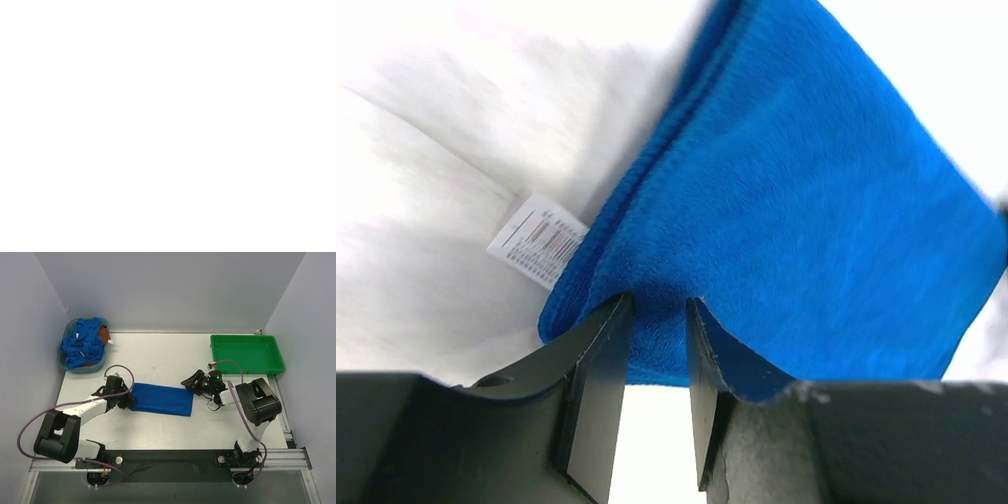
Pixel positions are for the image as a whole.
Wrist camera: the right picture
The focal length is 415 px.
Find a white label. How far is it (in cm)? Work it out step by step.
Location: (538, 240)
Edge pixels: (518, 270), (559, 205)
Span in the image = √((559 − 518)² + (270 − 205)²) = 77 px
Physical span ≈ 2.4 cm
Depth = focal length × physical span ÷ span in the image = 415 × 2.4 ÷ 77 = 12.9 cm
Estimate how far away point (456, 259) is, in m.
0.119
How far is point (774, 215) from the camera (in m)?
0.161
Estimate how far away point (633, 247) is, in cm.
13.7
